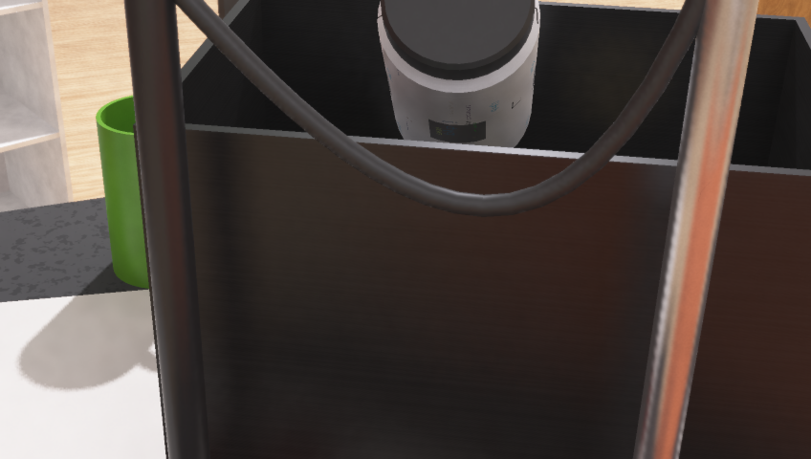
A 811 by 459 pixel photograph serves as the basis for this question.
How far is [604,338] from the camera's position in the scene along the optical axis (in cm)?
48.9

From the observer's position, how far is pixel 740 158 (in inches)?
25.56

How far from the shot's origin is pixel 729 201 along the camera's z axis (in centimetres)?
45.1

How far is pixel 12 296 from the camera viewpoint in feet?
2.503

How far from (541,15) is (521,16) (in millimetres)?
125

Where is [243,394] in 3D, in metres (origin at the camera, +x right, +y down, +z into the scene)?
(-0.074, 0.076, 0.528)

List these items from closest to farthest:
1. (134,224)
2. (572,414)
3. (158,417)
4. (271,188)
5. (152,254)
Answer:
(152,254), (271,188), (572,414), (158,417), (134,224)

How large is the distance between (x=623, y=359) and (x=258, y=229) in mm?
165

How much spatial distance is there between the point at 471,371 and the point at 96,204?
18.38 inches

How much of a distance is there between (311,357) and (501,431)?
0.302 ft

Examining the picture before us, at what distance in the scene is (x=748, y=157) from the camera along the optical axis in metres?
0.648

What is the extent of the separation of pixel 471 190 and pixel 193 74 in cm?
15.0

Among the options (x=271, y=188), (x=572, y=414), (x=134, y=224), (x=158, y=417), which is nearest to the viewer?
(x=271, y=188)

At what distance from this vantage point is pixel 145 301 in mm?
760

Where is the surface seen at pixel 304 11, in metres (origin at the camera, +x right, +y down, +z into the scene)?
(-0.056, -0.121, 0.642)

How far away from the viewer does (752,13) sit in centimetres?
36.4

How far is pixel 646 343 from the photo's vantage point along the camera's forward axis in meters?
0.487

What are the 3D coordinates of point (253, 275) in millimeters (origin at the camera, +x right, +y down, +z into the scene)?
(-65, 20, 497)

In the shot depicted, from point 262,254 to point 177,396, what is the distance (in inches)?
2.70

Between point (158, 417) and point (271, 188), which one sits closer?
point (271, 188)

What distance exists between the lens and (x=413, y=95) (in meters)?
0.538

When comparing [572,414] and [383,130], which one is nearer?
[572,414]

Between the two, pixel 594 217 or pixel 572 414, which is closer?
pixel 594 217
